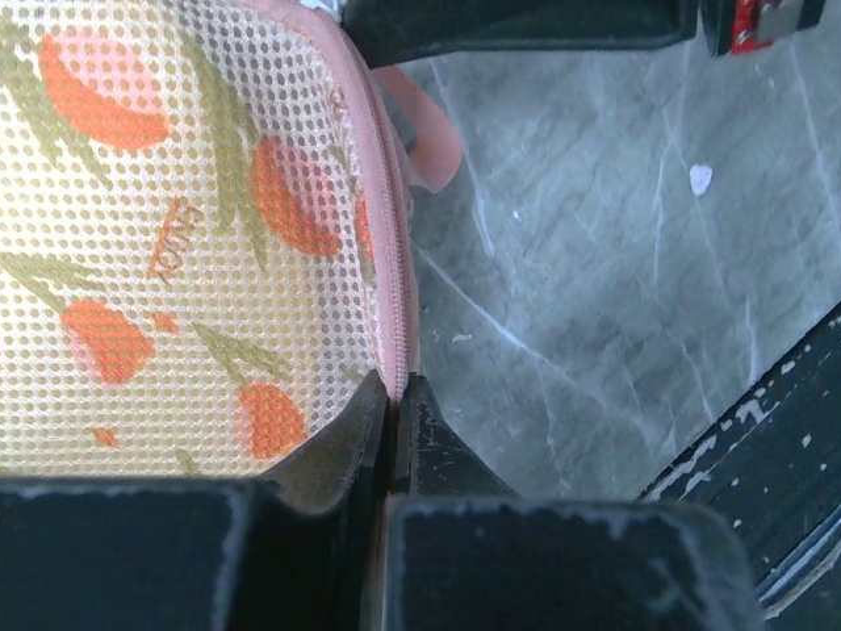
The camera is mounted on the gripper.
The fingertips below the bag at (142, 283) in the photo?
Yes.
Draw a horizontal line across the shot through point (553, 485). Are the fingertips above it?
Yes.
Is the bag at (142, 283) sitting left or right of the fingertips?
It's left for the bag.
